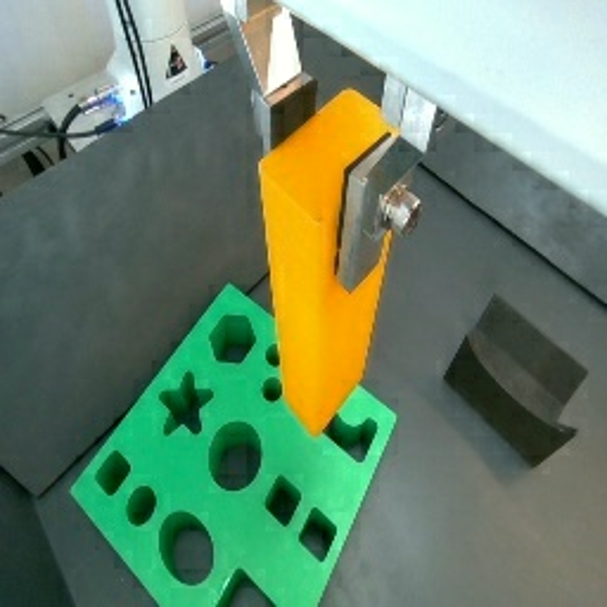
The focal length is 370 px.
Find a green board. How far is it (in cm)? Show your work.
Location: (209, 487)
Opposite edges: (137, 400), (338, 555)
Span in the image = sqrt((338 - 137)^2 + (555 - 400)^2) = 254 px
Physical span: about 23.1 cm
Distance = focal length * physical span / span in the image = 370 * 23.1 / 254 = 33.6 cm
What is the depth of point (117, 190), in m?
0.409
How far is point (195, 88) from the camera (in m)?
0.455
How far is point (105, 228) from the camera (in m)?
0.404
